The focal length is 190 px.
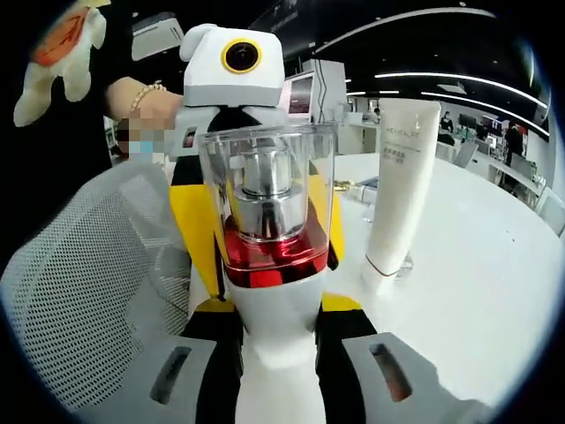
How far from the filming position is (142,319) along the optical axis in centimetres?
14.3

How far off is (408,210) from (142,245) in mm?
313

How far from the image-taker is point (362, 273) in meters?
0.195

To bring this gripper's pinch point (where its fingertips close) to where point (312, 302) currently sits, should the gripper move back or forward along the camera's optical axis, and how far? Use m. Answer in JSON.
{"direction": "back", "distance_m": 0.053}

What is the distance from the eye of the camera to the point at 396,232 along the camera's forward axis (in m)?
0.132

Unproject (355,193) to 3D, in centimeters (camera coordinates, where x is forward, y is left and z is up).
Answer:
(36.5, -15.8, 4.1)

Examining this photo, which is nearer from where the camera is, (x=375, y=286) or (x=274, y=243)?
(x=274, y=243)

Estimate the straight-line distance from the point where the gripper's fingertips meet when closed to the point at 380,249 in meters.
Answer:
0.089

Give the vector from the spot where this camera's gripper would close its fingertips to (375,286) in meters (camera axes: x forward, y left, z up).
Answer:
(0.039, -0.090, -0.022)

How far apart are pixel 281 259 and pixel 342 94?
16.833 feet

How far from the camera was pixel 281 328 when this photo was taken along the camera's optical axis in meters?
0.074

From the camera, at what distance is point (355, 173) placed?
20.62 inches

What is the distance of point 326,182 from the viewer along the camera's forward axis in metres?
0.062

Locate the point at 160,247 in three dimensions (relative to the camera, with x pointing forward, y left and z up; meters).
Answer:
(0.239, 0.181, -0.053)

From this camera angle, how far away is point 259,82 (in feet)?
0.374

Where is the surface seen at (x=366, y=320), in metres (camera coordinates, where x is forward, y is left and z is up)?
(0.072, -0.042, -0.052)

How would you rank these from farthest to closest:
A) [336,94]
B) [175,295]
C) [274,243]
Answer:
[336,94] > [175,295] > [274,243]

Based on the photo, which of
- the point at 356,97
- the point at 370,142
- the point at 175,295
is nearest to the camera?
the point at 175,295

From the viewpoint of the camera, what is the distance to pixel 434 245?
215 millimetres

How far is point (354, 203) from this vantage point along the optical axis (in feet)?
1.174

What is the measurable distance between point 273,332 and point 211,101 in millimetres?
150

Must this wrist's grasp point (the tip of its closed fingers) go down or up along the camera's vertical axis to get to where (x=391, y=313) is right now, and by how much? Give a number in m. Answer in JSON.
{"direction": "down", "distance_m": 0.047}

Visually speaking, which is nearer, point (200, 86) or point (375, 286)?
point (200, 86)

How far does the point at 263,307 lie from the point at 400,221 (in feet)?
0.403

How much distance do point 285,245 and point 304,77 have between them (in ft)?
2.769

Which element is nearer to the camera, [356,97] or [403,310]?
[403,310]

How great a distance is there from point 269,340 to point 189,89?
16.3 centimetres
